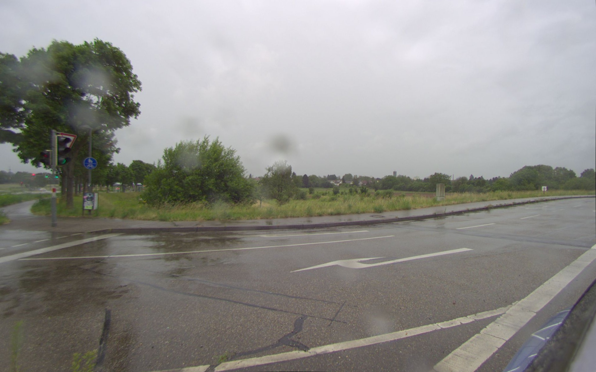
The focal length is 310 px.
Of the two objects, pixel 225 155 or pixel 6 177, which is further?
pixel 225 155

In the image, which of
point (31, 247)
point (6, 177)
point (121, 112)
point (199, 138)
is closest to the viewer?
point (6, 177)

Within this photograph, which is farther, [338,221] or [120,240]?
[338,221]

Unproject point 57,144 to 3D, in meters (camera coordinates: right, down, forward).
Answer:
(-9.19, -1.42, 11.98)

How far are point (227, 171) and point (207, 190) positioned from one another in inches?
77.6

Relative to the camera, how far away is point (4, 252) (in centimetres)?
736

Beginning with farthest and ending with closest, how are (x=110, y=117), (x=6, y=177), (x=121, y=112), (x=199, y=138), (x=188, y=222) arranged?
1. (x=199, y=138)
2. (x=121, y=112)
3. (x=110, y=117)
4. (x=188, y=222)
5. (x=6, y=177)

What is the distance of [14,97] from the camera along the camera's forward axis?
15537 mm

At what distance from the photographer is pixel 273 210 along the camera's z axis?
1579cm

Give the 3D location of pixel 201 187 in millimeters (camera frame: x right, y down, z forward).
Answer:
(-6595, 325, 21888)

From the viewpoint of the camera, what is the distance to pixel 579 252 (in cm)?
686

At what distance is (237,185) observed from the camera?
71.5 feet

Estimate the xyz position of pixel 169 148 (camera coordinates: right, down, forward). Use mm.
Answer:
(-8987, -2362, 22212)

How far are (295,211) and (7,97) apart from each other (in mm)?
15288

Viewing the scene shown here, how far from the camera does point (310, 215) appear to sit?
47.6 ft

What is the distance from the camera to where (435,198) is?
70.5ft

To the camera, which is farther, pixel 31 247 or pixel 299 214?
pixel 299 214

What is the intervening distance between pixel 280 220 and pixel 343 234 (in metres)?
3.89

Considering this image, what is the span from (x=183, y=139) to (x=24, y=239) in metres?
15.3

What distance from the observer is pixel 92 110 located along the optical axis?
16.9 m

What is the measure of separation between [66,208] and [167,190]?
5647 millimetres

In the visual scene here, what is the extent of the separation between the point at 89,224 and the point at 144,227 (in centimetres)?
298

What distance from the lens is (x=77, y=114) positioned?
17.0 m
